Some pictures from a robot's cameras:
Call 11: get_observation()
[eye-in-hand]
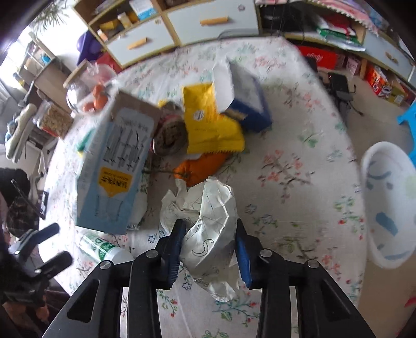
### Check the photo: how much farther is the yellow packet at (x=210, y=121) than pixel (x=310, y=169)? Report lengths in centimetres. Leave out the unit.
3.1

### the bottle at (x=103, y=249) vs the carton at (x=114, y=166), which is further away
bottle

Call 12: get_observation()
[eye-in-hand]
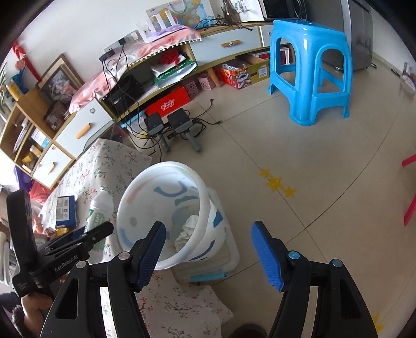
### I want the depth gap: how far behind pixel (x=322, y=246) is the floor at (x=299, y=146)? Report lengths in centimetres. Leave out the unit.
18.6

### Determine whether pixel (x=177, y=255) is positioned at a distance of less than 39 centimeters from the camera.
Yes

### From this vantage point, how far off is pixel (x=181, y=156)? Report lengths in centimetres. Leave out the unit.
71.8

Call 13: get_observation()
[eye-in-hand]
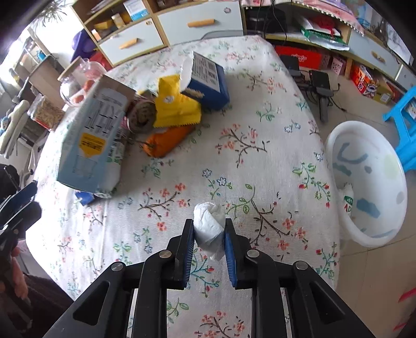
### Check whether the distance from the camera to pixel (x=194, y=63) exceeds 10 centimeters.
Yes

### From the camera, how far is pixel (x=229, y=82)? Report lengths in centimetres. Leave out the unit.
20.6

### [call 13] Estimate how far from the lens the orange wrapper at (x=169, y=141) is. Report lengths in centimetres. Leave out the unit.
17.4

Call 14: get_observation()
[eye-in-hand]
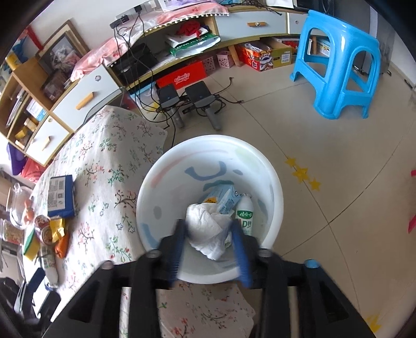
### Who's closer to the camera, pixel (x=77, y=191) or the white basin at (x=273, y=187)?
white basin at (x=273, y=187)

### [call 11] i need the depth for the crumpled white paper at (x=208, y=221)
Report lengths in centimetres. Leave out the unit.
10.2

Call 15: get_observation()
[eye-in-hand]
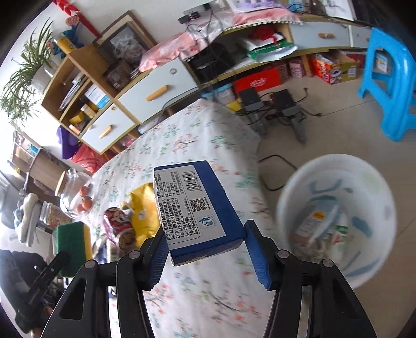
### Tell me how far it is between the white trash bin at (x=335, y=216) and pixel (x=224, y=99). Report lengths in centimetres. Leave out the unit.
75.8

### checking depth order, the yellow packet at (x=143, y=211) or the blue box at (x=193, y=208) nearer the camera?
blue box

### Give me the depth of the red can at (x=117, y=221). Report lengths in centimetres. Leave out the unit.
24.4

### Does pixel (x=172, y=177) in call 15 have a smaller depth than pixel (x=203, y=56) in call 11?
Yes

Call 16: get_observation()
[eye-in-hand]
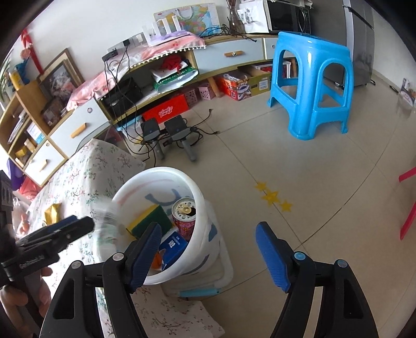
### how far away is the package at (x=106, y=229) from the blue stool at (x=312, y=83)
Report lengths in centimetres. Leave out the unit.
75.8

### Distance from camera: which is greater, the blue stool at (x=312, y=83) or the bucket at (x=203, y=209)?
blue stool

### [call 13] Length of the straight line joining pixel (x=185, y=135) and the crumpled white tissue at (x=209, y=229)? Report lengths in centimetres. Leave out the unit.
12.1

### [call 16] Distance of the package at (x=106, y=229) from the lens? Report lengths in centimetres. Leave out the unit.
23.0

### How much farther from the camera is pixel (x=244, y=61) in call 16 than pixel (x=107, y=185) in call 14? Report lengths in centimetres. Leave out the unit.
54.2

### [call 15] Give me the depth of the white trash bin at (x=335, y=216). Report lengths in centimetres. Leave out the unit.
23.4

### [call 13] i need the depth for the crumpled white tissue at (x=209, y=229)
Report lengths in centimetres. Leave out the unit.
10.3

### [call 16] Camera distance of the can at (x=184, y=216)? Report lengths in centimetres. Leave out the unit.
25.0

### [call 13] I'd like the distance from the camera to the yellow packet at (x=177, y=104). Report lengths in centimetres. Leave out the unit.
18.8

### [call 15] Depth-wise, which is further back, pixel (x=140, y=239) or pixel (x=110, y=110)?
pixel (x=110, y=110)

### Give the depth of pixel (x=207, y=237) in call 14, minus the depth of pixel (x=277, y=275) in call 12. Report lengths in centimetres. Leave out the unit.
4.1

